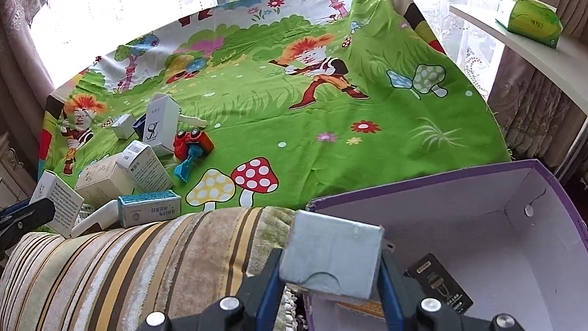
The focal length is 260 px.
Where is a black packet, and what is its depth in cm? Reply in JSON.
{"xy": [438, 285], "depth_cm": 25.2}
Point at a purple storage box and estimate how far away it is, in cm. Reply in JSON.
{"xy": [504, 228], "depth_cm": 32.3}
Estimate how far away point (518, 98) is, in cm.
75.5
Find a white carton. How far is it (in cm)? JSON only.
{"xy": [137, 157], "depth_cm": 22.2}
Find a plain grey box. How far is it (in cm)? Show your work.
Position in the image: (331, 256)
Endpoints: (285, 248), (378, 267)
Apparent size = √((378 - 285)² + (267 - 248)²) = 95 px
True size ≈ 4.0 cm
Depth = focal length × true size / apparent size = 260 × 4.0 / 95 = 10.9 cm
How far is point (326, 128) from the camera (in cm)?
32.2
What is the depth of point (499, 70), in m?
0.713
